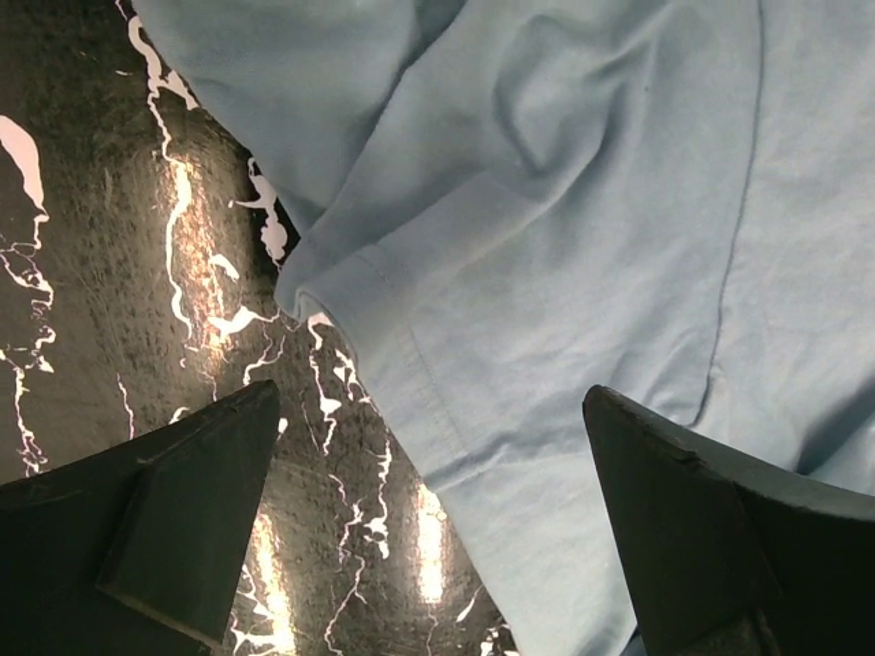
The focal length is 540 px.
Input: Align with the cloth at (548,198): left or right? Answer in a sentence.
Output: From the hand's current position, the cloth is to the right.
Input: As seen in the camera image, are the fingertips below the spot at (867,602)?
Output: No.
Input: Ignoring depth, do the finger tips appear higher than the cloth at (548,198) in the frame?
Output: No.
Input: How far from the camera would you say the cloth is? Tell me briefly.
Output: The camera is separated from the cloth by 177mm.
